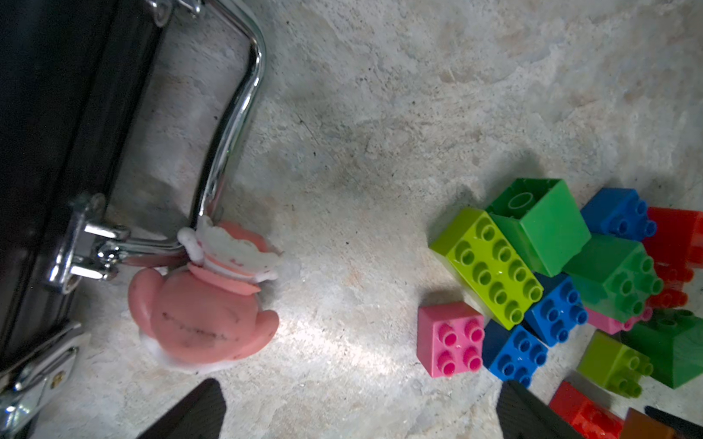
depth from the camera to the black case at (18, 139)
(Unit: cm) It's 7.4cm away.
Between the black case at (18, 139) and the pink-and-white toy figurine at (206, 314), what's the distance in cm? ~7.0cm
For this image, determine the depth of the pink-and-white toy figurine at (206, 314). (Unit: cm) It's 11.2cm away.
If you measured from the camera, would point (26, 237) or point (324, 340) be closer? Point (26, 237).
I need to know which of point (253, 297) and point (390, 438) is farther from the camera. Point (390, 438), it's more distant.
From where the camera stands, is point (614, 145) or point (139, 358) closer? Going with point (139, 358).
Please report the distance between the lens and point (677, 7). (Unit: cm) It's roughly 18.2cm from the lens.
